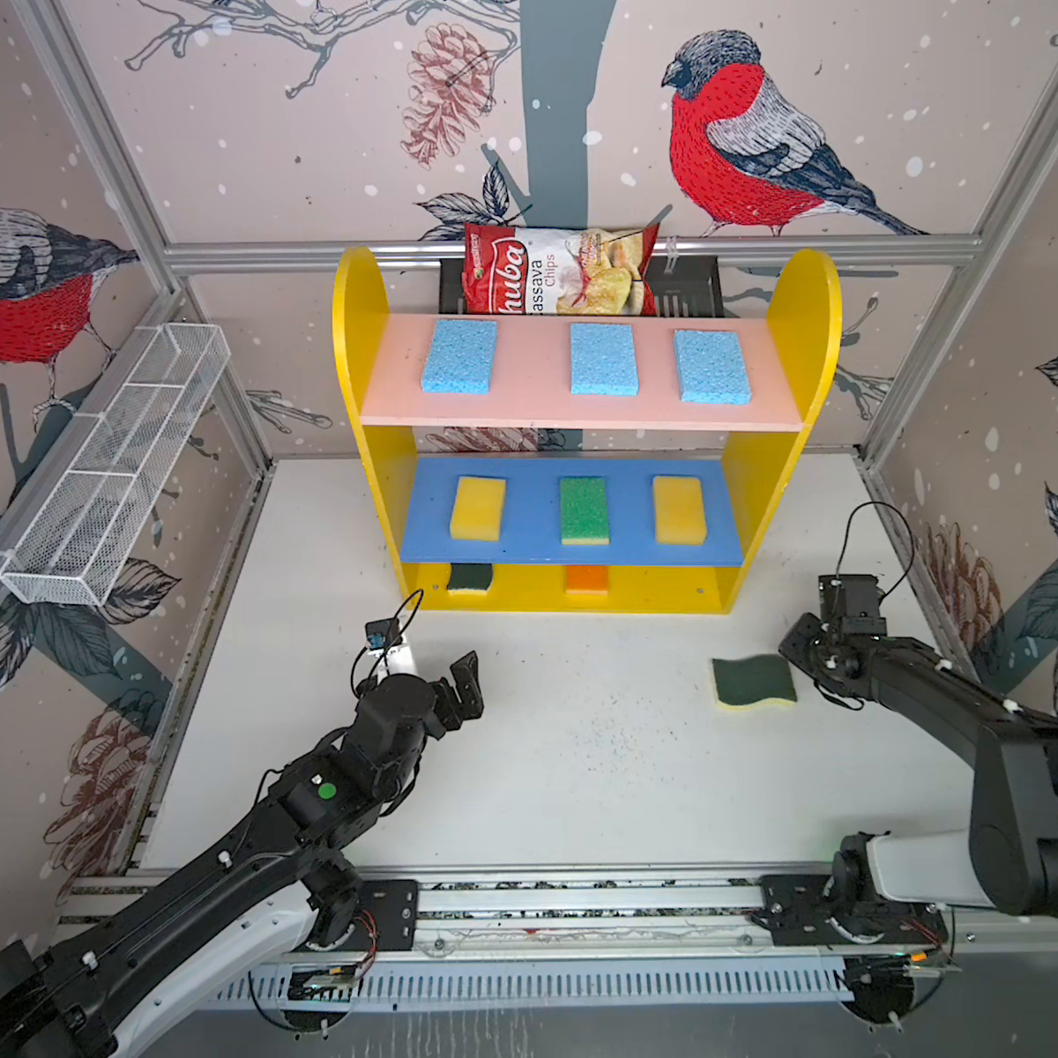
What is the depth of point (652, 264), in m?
0.910
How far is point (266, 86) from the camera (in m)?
0.812
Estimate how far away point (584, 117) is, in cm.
84.3
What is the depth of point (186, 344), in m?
0.940
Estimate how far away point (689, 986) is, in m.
0.706
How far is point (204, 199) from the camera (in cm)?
90.9
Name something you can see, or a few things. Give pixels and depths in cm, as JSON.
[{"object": "dark green wavy sponge", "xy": [463, 575], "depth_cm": 102.7}, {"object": "orange sponge", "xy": [581, 579], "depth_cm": 102.5}, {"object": "aluminium base rail", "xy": [557, 945], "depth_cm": 73.2}, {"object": "pink upper shelf board", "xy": [532, 387], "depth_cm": 74.0}, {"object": "yellow shelf unit", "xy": [567, 472], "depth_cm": 99.9}, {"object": "red cassava chips bag", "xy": [507, 270], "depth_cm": 88.1}]
